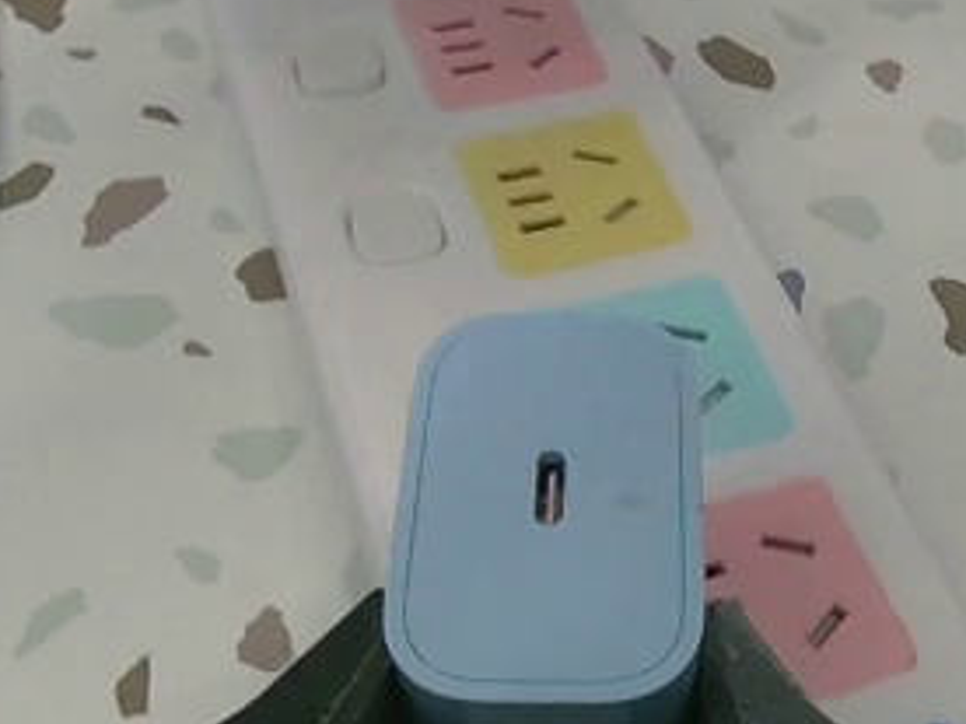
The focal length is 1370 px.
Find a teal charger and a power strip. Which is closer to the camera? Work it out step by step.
Teal charger: at (544, 599), depth ≈ 11.6 cm
Power strip: at (474, 145), depth ≈ 24.2 cm
Compare the depths: 11.6 < 24.2
Closer: teal charger
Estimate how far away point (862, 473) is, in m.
0.207
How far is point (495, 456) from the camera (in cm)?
12.4
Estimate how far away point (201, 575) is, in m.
0.220
